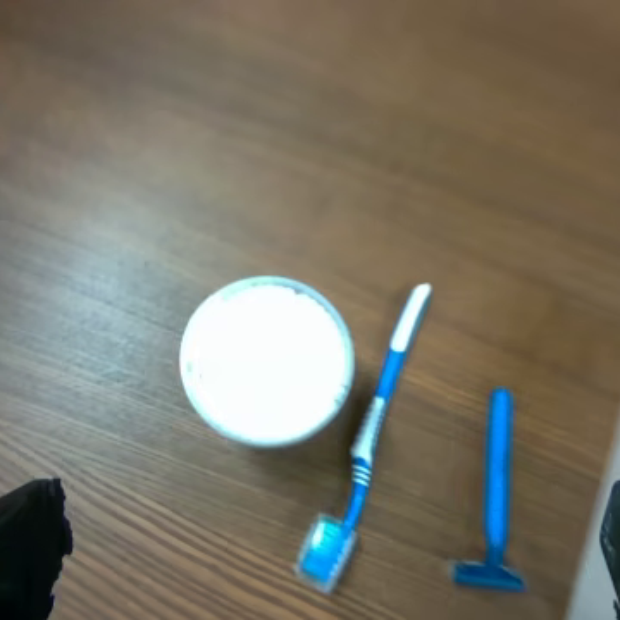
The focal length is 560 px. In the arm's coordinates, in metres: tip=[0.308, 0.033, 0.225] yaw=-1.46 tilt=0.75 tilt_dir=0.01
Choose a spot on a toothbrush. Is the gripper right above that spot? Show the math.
Toothbrush: at (331, 536)
Where the gripper would land: (295, 489)
Offset right in the image ~ 0.020 m
Offset up in the image ~ -0.025 m
Image right, in the arm's axes = (cos(yaw), sin(yaw)) = (cos(-1.46), sin(-1.46)) = (0.111, -0.994)
Image up, in the arm's axes = (-sin(yaw), cos(yaw)) = (0.994, 0.111)
Move = offset right * image right + offset up * image up = 0.020 * (0.111, -0.994) + (-0.025) * (0.994, 0.111) = (-0.023, -0.023) m
Goal = tip + move = (0.308, 0.033) + (-0.023, -0.023) = (0.285, 0.010) m
Distance to move = sqrt((-0.023)**2 + (-0.023)**2) = 0.033 m
Lined up (within 0.02 m)? 0.033 >= 0.02, so no
